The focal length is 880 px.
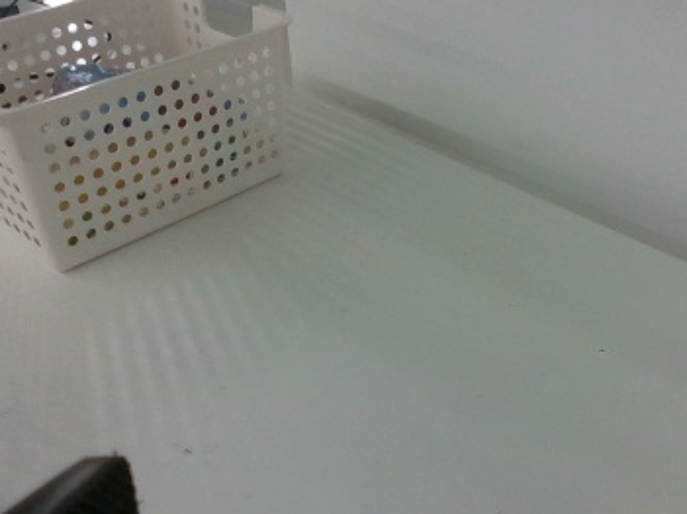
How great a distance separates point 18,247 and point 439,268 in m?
0.346

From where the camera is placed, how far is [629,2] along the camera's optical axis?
69.9 cm

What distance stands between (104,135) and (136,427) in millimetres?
243

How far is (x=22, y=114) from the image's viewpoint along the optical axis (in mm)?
642

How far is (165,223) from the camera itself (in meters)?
0.779

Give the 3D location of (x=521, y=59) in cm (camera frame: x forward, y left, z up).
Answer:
(80.8, -16.3, 18.1)

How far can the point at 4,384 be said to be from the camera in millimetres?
618

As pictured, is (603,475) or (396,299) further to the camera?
(396,299)

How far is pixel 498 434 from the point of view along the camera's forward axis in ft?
1.760

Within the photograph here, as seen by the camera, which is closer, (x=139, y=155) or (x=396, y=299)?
(x=396, y=299)

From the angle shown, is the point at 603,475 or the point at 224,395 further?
the point at 224,395

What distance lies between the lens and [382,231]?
0.739 m

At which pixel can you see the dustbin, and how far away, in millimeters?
(139, 155), 731 millimeters

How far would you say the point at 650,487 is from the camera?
1.626 feet

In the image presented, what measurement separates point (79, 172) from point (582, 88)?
0.424 metres

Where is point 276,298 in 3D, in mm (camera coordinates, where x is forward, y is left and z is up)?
(672, 50, -31)

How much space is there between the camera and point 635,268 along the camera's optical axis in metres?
0.673

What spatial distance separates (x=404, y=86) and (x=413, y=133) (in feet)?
0.174
